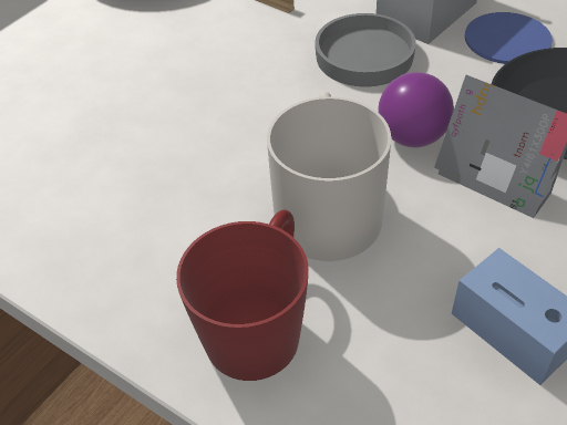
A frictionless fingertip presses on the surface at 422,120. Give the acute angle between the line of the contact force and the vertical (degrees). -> 65°
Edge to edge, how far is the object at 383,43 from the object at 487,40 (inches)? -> 2.3 inches
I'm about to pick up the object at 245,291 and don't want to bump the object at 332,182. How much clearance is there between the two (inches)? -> 0.2 inches
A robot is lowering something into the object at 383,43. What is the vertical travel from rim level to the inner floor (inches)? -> 0.6 inches
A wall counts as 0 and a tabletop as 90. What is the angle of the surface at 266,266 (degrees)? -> 6°
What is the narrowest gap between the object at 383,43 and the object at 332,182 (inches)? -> 3.9 inches
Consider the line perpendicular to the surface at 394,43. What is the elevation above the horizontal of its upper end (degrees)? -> 90°
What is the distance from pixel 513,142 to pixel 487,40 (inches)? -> 8.4 inches
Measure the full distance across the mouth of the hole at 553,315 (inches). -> 0.4 inches
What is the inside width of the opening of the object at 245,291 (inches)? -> 3.2 inches
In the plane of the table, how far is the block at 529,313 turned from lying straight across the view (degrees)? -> 50°
